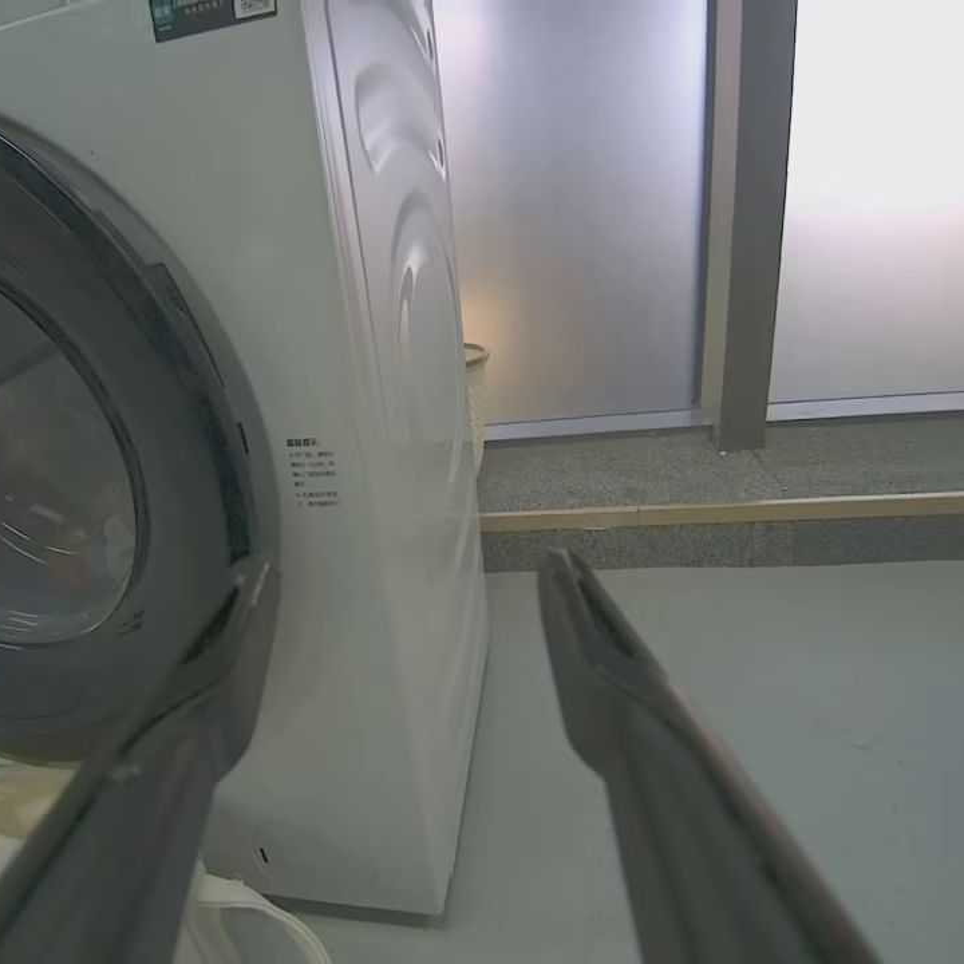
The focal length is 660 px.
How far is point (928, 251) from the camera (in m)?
1.17
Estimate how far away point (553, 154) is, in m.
1.21
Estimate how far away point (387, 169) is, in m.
0.47
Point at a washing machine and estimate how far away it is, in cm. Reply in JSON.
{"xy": [22, 243], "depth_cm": 39.7}
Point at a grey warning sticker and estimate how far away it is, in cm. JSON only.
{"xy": [313, 477], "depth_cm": 43.7}
